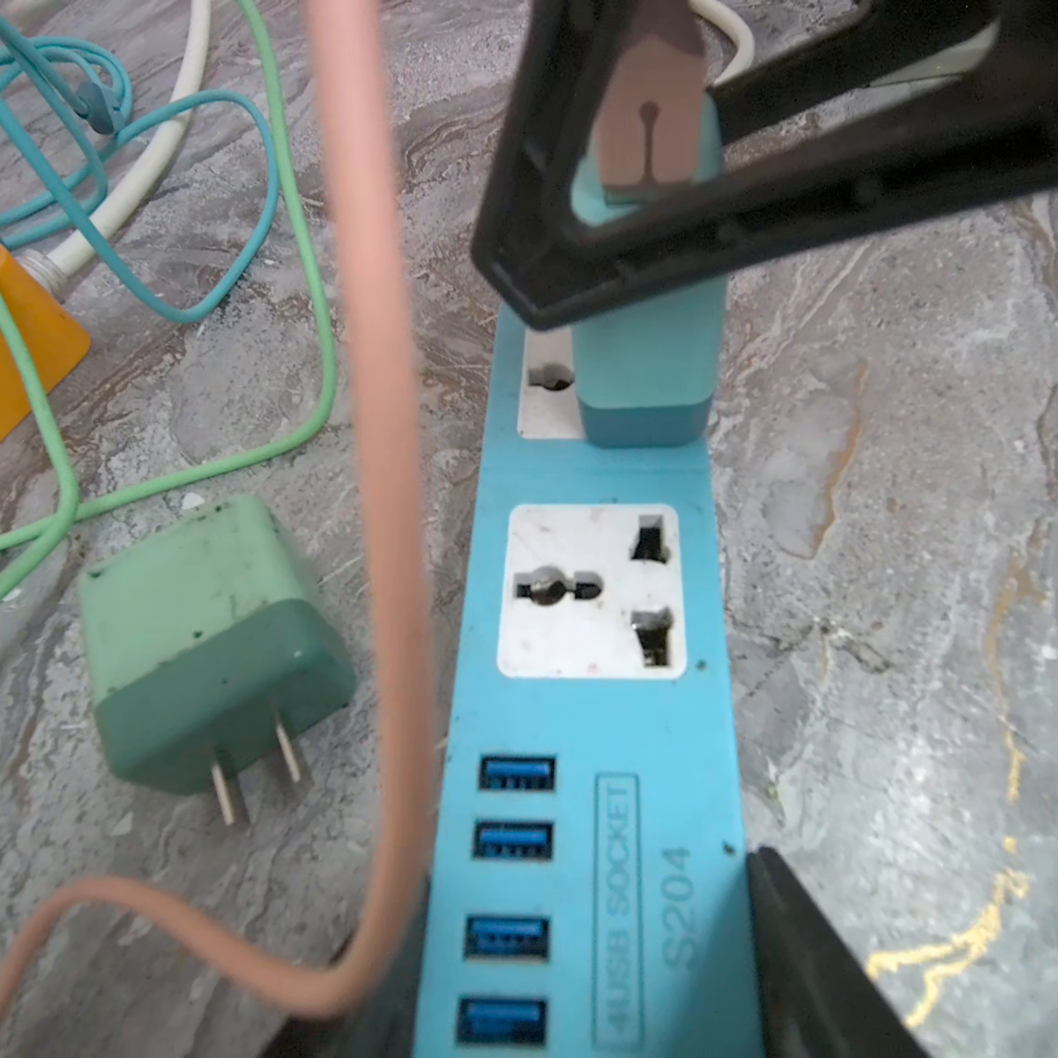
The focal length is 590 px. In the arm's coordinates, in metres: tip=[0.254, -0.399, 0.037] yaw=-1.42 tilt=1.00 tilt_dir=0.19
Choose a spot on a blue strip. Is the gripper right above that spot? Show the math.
Blue strip: at (581, 724)
Where the gripper would land: (588, 876)
Error right in the image ≈ -0.001 m
Error up in the image ≈ 0.019 m
Image right, in the arm's axes = (cos(yaw), sin(yaw)) = (cos(-1.42), sin(-1.42)) = (0.150, -0.989)
Image up, in the arm's axes = (-sin(yaw), cos(yaw)) = (0.989, 0.150)
Move = error right * image right + error up * image up = -0.001 * (0.150, -0.989) + 0.019 * (0.989, 0.150) = (0.019, 0.004) m
New position = tip + move = (0.254, -0.399) + (0.019, 0.004) = (0.273, -0.395) m
Length of the move = sqrt(0.019^2 + 0.004^2) = 0.019 m
Lined up (within 0.02 m)? 0.019 < 0.02, so yes
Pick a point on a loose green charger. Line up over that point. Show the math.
Loose green charger: at (204, 642)
Where the gripper would land: (588, 876)
Error right in the image ≈ -0.072 m
Error up in the image ≈ 0.035 m
Image right, in the arm's axes = (cos(yaw), sin(yaw)) = (cos(-1.42), sin(-1.42)) = (0.150, -0.989)
Image up, in the arm's axes = (-sin(yaw), cos(yaw)) = (0.989, 0.150)
Move = error right * image right + error up * image up = -0.072 * (0.150, -0.989) + 0.035 * (0.989, 0.150) = (0.024, 0.076) m
New position = tip + move = (0.254, -0.399) + (0.024, 0.076) = (0.278, -0.323) m
Length of the move = sqrt(0.024^2 + 0.076^2) = 0.080 m
Lined up to begin with (within 0.02 m)? 0.080 >= 0.02, so no
